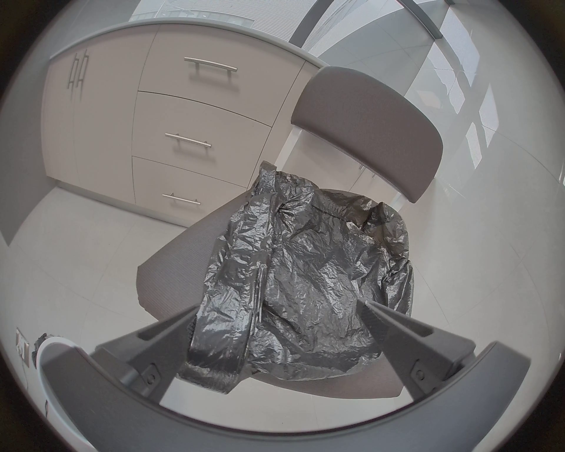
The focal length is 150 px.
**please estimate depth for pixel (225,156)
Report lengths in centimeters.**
44.1cm

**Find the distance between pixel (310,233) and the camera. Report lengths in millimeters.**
253mm

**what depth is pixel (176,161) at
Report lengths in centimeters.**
41.9cm

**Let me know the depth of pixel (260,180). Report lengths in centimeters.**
25.4cm

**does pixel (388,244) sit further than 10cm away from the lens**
yes

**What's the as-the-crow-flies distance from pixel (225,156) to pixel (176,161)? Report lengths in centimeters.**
17.4cm

